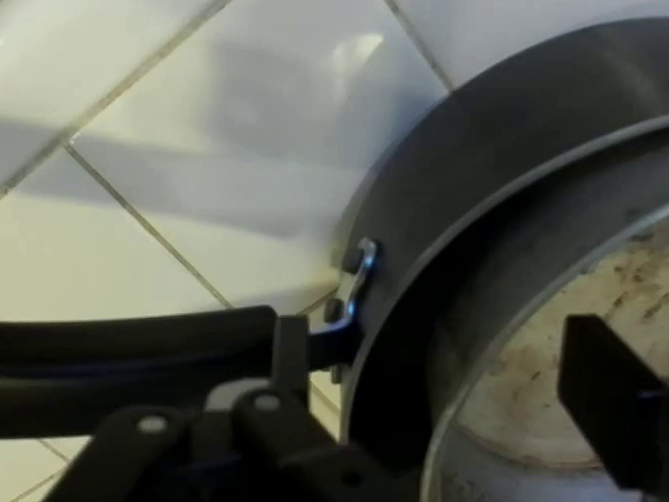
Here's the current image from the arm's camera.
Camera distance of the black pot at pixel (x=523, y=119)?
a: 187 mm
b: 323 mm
a
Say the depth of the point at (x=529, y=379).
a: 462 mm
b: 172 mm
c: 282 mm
c
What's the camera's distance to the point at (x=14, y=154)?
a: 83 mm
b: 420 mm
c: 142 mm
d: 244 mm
d
